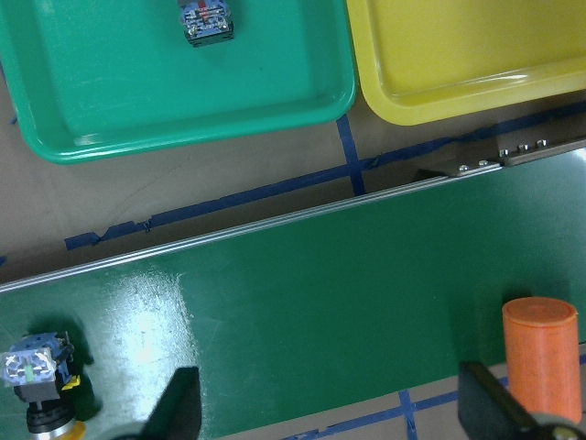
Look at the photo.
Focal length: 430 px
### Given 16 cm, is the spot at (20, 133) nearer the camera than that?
No

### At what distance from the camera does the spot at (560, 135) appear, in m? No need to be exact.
Roughly 0.37 m

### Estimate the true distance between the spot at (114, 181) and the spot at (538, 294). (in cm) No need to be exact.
Roughly 34 cm

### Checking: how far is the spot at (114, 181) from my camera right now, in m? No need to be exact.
Roughly 0.35 m

